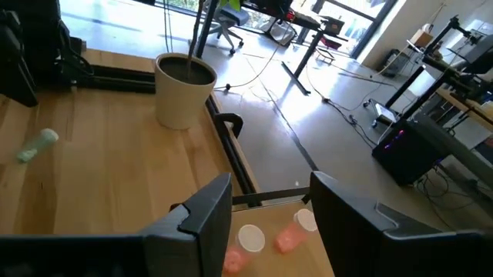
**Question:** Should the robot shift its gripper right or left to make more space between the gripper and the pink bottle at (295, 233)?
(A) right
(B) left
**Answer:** (B)

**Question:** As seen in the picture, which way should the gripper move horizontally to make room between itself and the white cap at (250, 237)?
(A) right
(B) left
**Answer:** (A)

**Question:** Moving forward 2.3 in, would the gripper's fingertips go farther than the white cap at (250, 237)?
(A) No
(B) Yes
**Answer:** (A)

